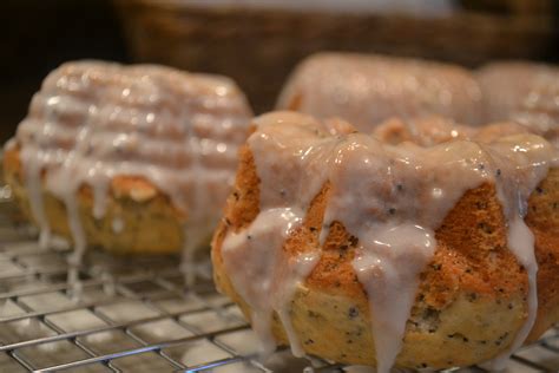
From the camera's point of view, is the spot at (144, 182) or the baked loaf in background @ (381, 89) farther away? baked loaf in background @ (381, 89)
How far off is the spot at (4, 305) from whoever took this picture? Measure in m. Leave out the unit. 0.406
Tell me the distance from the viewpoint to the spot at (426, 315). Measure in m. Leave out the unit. 0.357
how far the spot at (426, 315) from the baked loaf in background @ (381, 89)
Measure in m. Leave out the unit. 0.228
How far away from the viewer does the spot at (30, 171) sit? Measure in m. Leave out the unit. 0.448
